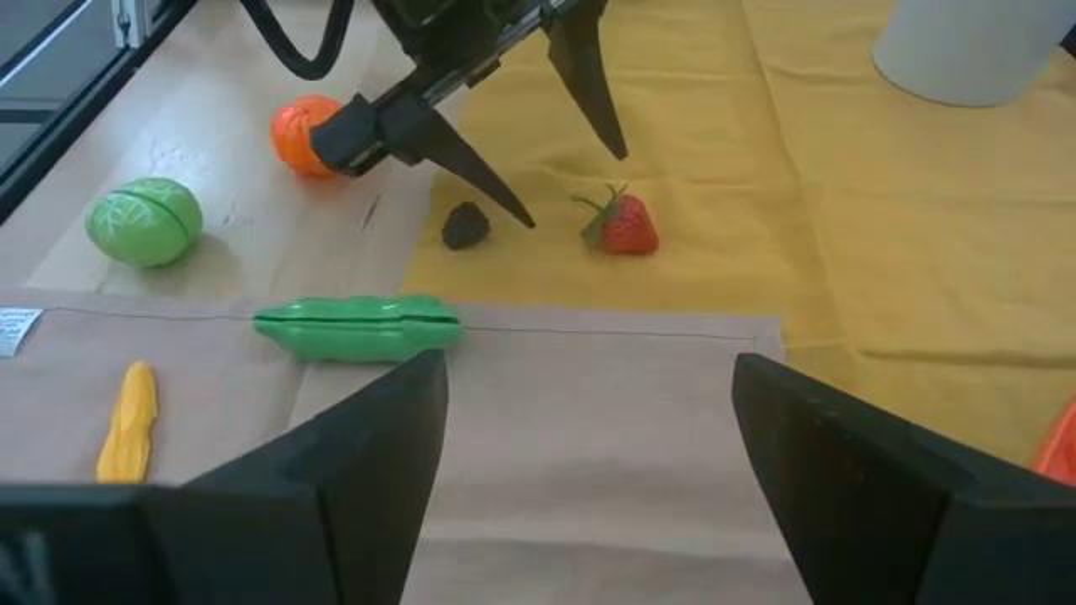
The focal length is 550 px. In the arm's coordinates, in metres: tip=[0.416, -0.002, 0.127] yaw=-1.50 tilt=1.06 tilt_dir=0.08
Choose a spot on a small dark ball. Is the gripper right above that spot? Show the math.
Small dark ball: at (464, 229)
Where the gripper would land: (571, 569)
Offset right in the picture ≈ -0.051 m
Offset up in the picture ≈ 0.168 m
Picture right, in the arm's axes = (cos(yaw), sin(yaw)) = (cos(-1.50), sin(-1.50)) = (0.071, -0.997)
Picture up, in the arm's axes = (-sin(yaw), cos(yaw)) = (0.997, 0.071)
Move = offset right · picture right + offset up · picture up = -0.051 · (0.071, -0.997) + 0.168 · (0.997, 0.071) = (0.164, 0.063) m
Target = tip + move = (0.416, -0.002) + (0.164, 0.063) = (0.580, 0.061) m
Distance to move = √(0.164² + 0.063²) = 0.176 m
Lined up (within 0.02 m)? 0.176 ≥ 0.02, so no
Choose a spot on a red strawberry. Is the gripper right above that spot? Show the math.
Red strawberry: at (622, 234)
Where the gripper would land: (571, 569)
Offset right in the picture ≈ 0.033 m
Offset up in the picture ≈ 0.157 m
Picture right, in the arm's axes = (cos(yaw), sin(yaw)) = (cos(-1.50), sin(-1.50)) = (0.071, -0.997)
Picture up, in the arm's axes = (-sin(yaw), cos(yaw)) = (0.997, 0.071)
Move = offset right · picture right + offset up · picture up = 0.033 · (0.071, -0.997) + 0.157 · (0.997, 0.071) = (0.159, -0.022) m
Target = tip + move = (0.416, -0.002) + (0.159, -0.022) = (0.575, -0.024) m
Distance to move = √(0.159² + (-0.022)²) = 0.161 m
Lined up (within 0.02 m)? 0.161 ≥ 0.02, so no
